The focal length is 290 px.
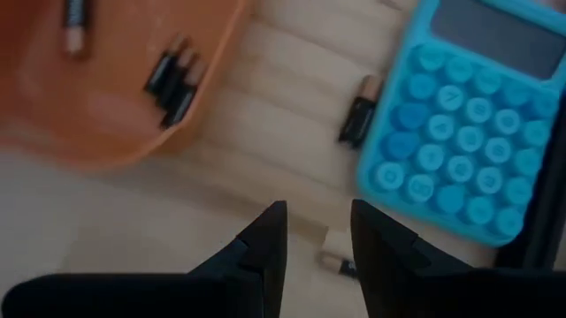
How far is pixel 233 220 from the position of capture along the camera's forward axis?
0.605 feet

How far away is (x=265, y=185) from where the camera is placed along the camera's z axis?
18.8 cm

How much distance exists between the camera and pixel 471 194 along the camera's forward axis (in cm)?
16.9

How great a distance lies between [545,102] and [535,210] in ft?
0.22

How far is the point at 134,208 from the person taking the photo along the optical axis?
181 mm

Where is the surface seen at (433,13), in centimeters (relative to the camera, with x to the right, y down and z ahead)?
(9.6, -9.4, 18.3)

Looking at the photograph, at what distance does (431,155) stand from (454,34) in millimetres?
83

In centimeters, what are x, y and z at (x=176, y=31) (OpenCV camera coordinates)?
(-7.3, -8.7, 19.3)

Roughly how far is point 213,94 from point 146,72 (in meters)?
0.05

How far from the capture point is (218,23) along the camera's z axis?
19.5 cm

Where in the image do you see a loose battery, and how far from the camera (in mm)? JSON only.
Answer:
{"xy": [336, 259], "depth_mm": 186}

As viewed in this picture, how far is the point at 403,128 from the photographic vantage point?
0.564 ft

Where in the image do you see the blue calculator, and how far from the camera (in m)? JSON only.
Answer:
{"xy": [468, 132], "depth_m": 0.171}

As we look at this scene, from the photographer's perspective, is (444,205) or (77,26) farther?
(77,26)

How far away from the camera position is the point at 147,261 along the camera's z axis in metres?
0.18

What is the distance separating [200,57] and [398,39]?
0.14 metres

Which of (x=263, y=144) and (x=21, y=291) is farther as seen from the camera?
(x=263, y=144)

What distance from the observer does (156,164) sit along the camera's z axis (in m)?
0.18
